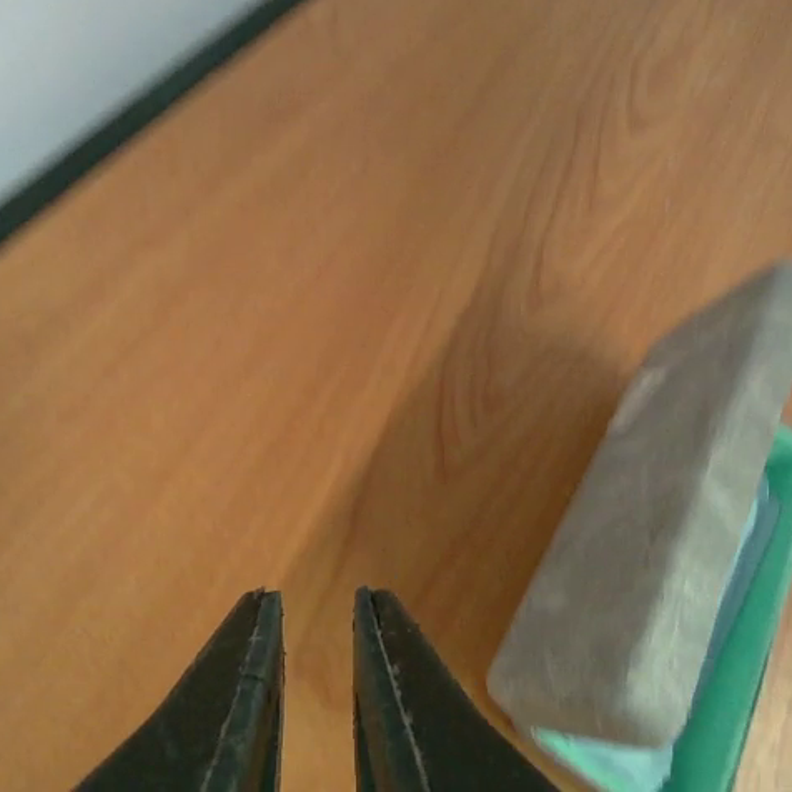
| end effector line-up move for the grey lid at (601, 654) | 67 millimeters to the right; 48 millimeters down |
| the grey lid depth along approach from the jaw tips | 42 millimeters |
